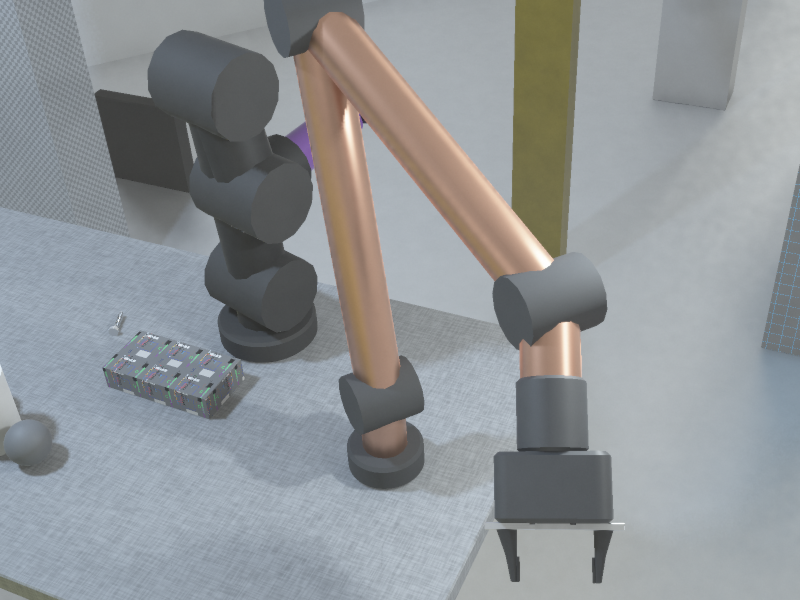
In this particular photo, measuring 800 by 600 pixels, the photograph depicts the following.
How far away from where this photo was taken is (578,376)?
898mm

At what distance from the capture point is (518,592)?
1.999 meters

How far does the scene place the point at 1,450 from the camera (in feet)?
4.251

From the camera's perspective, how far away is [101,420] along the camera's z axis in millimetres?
1341

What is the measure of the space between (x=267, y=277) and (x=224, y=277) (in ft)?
0.238

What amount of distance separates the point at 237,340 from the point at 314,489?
272mm

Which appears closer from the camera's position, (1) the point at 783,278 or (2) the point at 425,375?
(2) the point at 425,375

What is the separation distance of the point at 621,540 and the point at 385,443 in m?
1.050

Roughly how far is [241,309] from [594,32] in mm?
3054

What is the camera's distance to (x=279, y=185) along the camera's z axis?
1247mm

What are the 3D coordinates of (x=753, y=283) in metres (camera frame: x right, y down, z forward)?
(0.936, -0.044, 2.738)

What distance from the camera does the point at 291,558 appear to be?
3.768ft

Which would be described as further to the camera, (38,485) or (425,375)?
(425,375)

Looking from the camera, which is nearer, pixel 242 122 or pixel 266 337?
pixel 242 122

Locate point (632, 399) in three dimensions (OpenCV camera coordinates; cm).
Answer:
(54.2, 23.2, 241.0)

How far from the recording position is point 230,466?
4.149ft

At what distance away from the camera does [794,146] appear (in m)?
3.294
